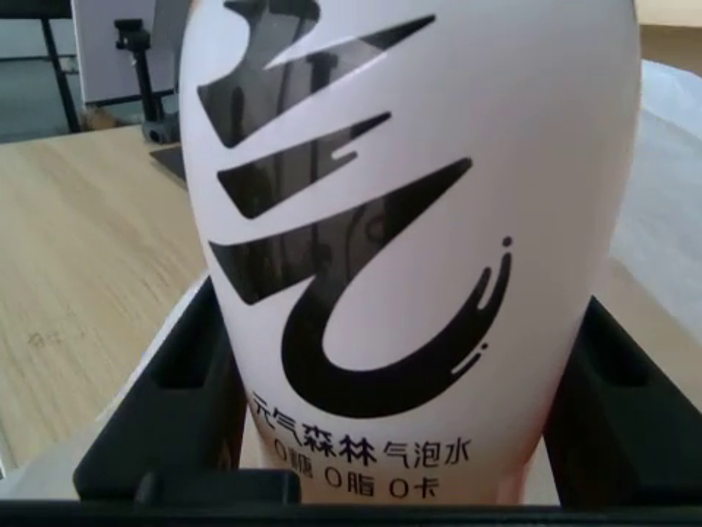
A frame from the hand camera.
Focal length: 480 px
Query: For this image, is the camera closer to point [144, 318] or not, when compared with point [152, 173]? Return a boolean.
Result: true
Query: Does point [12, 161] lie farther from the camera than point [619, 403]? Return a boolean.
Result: true
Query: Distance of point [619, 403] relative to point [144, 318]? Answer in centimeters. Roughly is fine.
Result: 26 cm
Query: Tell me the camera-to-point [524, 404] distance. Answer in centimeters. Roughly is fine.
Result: 8 cm
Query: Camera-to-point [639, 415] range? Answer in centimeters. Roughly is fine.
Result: 7 cm
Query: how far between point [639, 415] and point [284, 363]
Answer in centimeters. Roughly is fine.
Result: 6 cm
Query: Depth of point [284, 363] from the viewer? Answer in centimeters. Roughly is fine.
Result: 7 cm
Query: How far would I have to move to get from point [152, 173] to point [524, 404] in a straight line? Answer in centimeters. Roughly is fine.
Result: 49 cm
